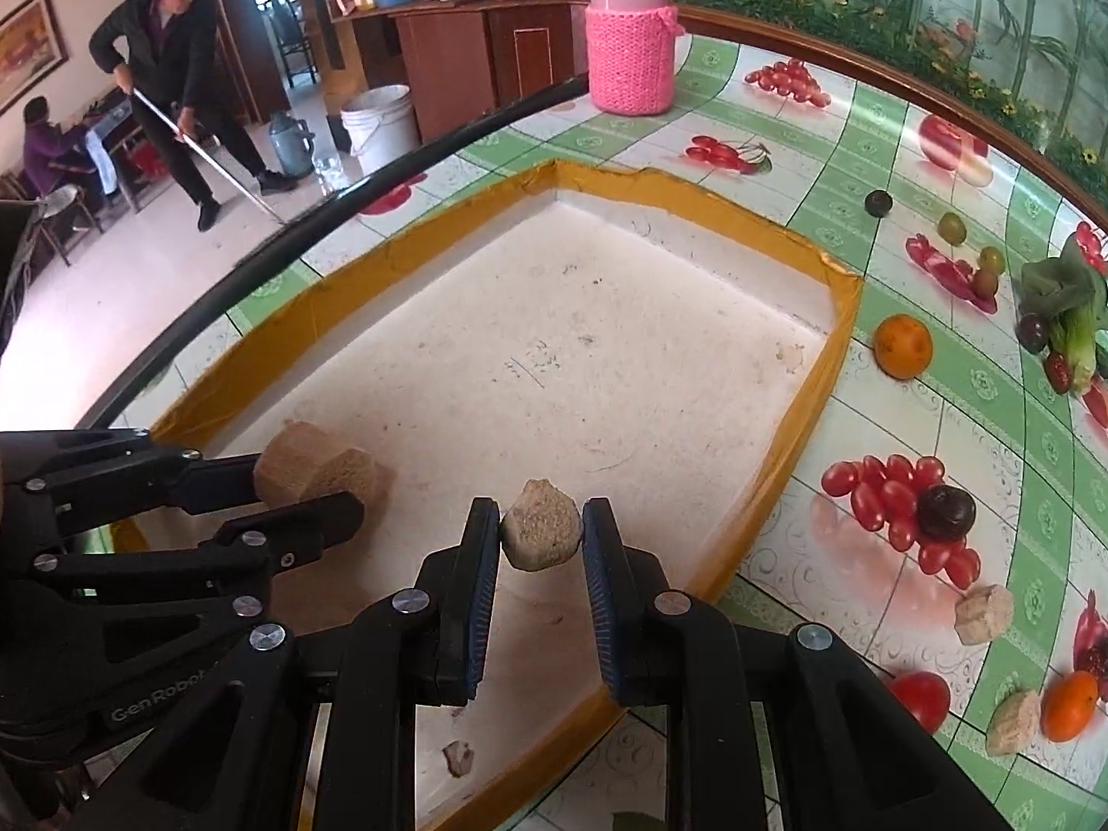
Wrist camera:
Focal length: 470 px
What does the smaller beige chunk near column 540, row 530 measure across? Roughly is fine.

Close to 20 mm.

Which is farther from the spot the photo was taken from, the tomato near column 839, row 478 or the smaller beige chunk near column 540, row 530?

The tomato lies farther out.

